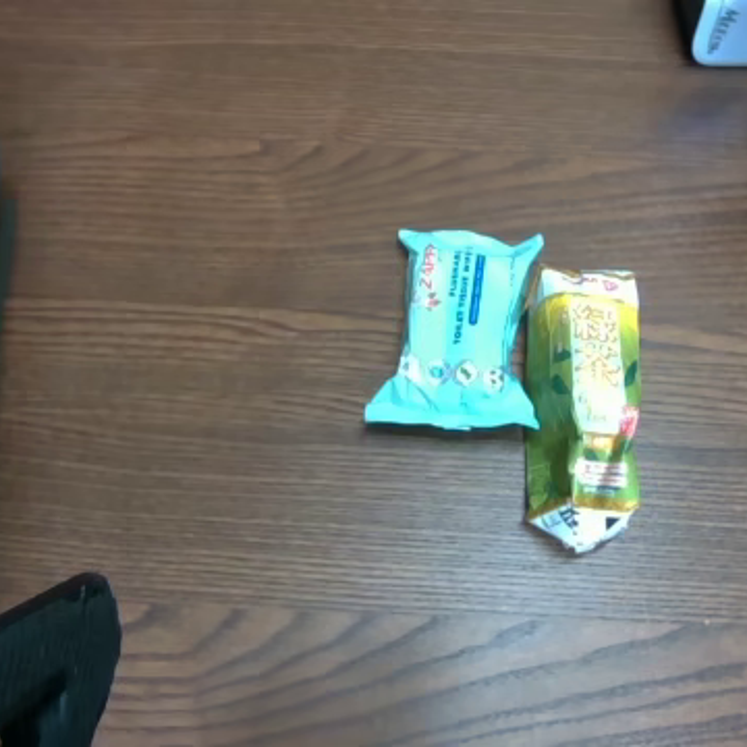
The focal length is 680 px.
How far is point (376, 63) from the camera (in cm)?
46.6
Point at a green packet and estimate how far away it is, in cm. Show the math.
Pixel: (586, 386)
Edge pixels: (583, 272), (583, 550)
Size in pixels = 550 - 272 = 278 px
Real size ≈ 14.0 cm
Distance = focal length × real size / size in pixels = 680 × 14.0 / 278 = 34.2 cm
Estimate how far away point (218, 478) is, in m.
0.35
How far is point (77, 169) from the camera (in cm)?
42.1
